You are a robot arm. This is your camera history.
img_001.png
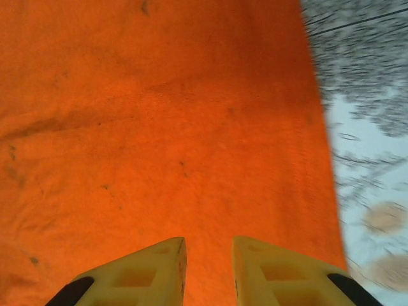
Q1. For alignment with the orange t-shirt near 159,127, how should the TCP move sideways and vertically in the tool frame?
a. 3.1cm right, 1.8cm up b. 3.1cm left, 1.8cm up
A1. b.

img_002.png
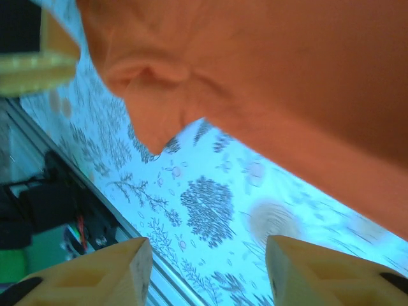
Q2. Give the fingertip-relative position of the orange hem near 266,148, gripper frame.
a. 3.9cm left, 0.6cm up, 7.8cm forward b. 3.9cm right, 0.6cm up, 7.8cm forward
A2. b.

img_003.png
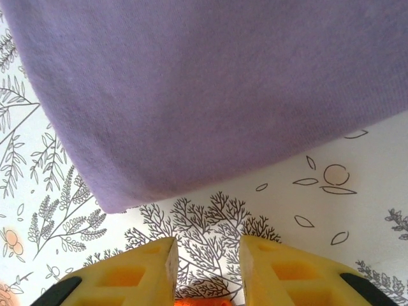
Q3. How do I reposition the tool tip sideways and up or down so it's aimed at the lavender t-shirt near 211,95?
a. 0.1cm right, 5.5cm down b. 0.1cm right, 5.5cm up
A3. b.

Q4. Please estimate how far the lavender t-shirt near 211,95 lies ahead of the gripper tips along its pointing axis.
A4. 0.6cm.

